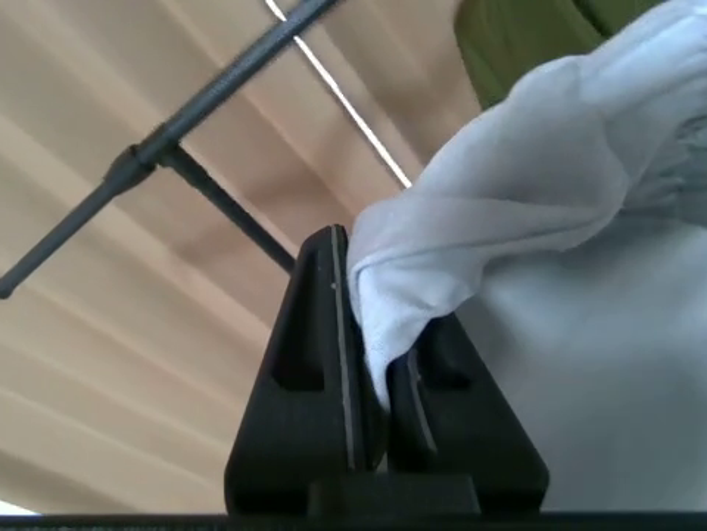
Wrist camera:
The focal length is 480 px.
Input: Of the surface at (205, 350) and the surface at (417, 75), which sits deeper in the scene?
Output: The surface at (205, 350) is farther.
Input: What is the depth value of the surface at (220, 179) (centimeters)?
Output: 66 cm or so.
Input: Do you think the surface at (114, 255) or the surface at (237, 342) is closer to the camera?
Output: Looks like the surface at (114, 255).
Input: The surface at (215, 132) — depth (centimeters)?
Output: About 62 cm from the camera.
